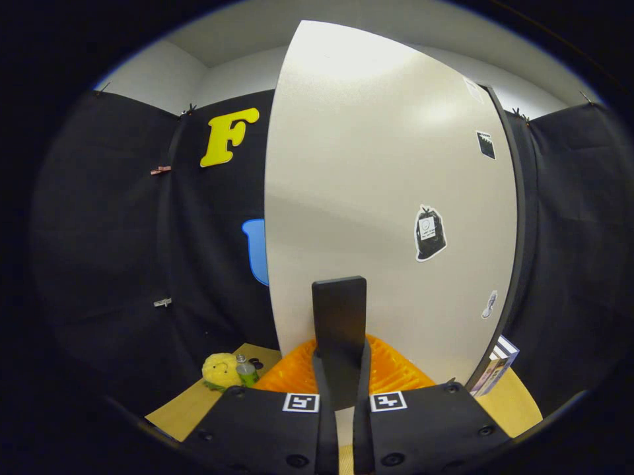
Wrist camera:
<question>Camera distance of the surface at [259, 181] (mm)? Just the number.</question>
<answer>750</answer>
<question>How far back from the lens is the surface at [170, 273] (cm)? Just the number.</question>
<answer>79.9</answer>
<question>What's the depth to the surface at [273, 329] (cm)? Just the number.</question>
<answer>78.3</answer>
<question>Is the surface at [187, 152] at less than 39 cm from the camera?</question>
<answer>No.</answer>
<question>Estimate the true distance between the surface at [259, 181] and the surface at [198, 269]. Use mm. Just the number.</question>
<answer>484</answer>
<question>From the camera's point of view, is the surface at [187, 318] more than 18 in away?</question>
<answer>Yes.</answer>
